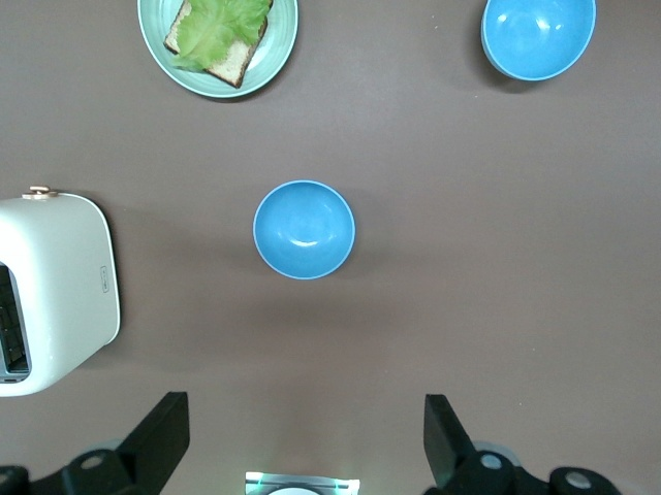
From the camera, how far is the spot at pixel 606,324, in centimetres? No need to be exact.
62
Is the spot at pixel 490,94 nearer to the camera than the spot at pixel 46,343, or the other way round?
spot at pixel 46,343
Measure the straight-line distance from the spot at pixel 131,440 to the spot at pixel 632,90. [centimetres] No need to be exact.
69
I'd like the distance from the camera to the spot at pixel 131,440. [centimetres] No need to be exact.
12
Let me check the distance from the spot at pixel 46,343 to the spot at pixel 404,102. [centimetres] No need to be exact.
54
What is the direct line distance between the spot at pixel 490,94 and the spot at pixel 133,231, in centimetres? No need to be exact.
54
